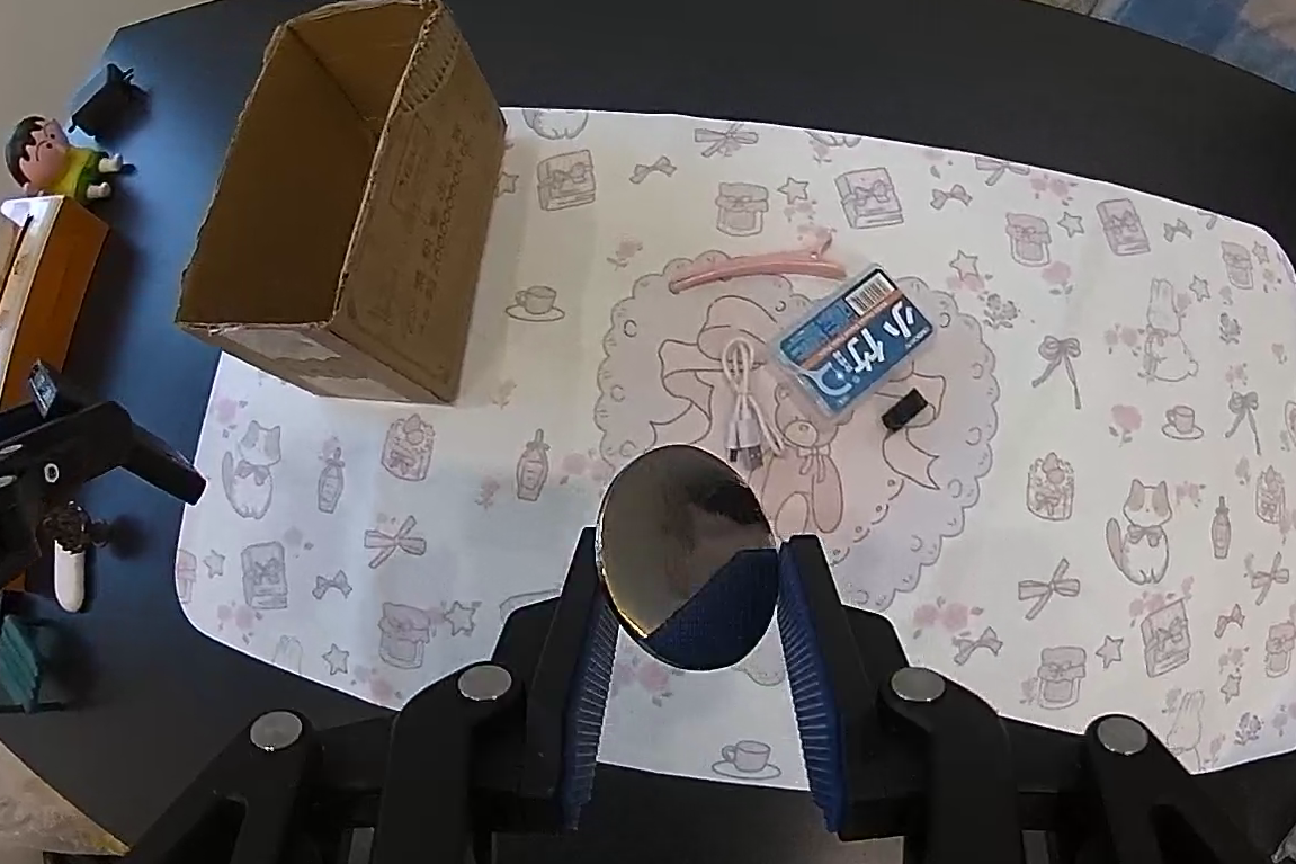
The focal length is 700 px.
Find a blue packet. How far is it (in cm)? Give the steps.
Pixel: (843, 350)
Edge pixels: (823, 304), (885, 378)
Size in pixels = sqrt((885 - 823)^2 + (378 - 304)^2) = 97 px
Actual size: about 5.0 cm
Distance from the camera = focal length * actual size / size in pixels = 700 * 5.0 / 97 = 36.1 cm
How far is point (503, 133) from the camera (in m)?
0.42
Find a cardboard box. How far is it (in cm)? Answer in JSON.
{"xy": [355, 305], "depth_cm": 27.1}
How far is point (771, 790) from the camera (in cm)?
31.9
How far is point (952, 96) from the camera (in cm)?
43.0
